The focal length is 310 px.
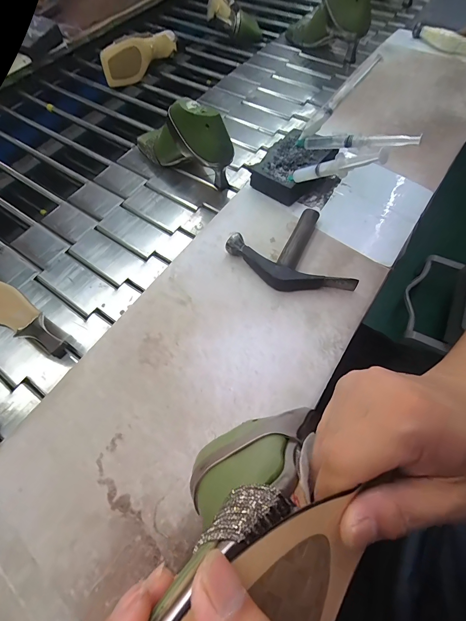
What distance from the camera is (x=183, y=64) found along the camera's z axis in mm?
818

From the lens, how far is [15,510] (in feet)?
0.959

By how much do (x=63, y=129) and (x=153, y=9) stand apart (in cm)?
58.7

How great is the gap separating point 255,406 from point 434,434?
0.677ft

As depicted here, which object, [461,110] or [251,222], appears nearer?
[251,222]

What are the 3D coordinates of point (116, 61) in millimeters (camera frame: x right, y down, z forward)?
(-266, -568, 707)

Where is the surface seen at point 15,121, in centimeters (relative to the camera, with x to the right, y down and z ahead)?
(-50.7, -44.0, 72.1)

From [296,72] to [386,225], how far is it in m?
0.585

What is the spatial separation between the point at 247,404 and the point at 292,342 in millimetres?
90

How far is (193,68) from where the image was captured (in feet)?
2.667

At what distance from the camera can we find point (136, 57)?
724 mm

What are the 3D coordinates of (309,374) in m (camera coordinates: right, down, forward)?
(0.086, 0.072, 0.348)

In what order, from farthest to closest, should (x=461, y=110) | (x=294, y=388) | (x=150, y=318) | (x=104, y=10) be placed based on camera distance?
(x=104, y=10) > (x=461, y=110) > (x=150, y=318) > (x=294, y=388)

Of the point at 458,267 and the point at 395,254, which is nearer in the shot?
the point at 395,254

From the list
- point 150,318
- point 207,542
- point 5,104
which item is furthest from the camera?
point 5,104

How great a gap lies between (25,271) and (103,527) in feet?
1.303

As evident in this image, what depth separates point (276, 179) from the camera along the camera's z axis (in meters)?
0.451

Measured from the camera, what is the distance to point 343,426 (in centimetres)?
16.8

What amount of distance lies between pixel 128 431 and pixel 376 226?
0.419 meters

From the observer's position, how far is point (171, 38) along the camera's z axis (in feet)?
2.553

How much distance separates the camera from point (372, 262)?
411 mm

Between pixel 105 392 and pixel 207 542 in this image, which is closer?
pixel 207 542

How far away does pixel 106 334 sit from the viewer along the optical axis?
38.1 cm
